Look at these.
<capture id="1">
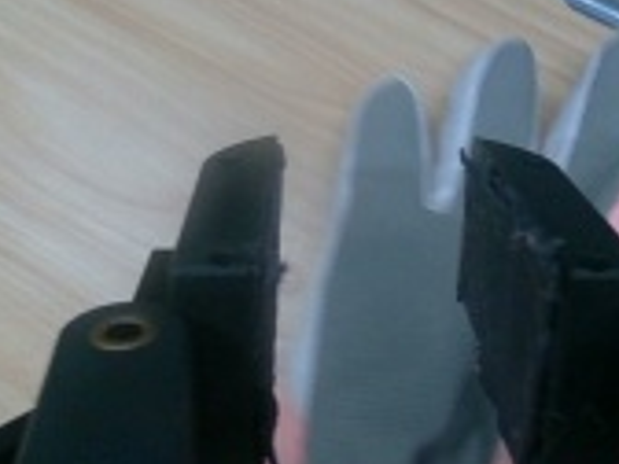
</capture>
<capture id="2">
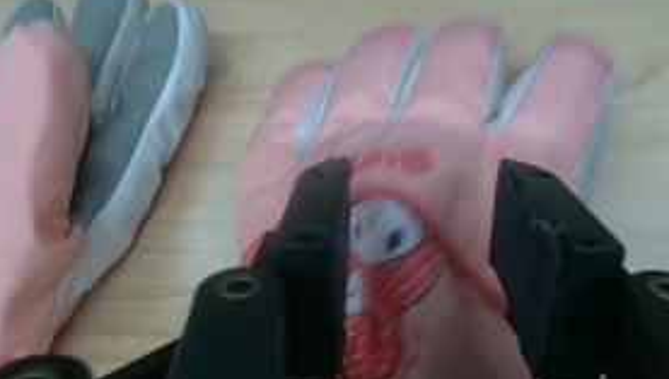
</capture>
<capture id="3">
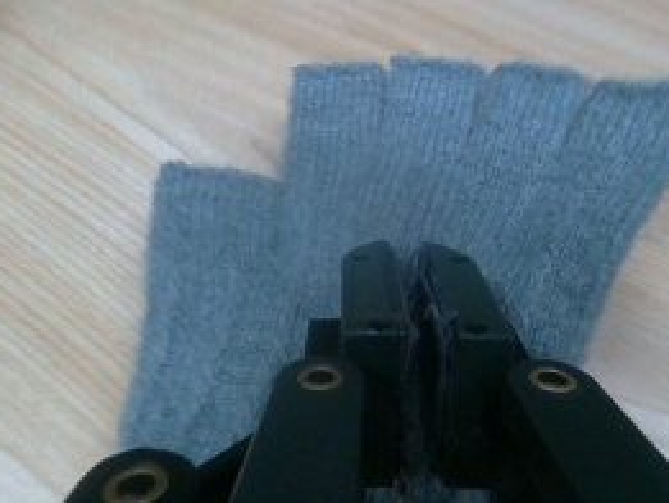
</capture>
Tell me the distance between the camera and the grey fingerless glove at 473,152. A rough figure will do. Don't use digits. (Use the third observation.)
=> twelve centimetres
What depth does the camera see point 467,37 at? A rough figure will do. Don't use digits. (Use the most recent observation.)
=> eighteen centimetres
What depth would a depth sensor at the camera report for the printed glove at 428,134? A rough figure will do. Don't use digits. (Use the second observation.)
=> fifteen centimetres
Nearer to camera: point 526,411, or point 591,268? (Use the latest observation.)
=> point 526,411
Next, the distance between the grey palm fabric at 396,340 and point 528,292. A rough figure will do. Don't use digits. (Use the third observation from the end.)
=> ten centimetres
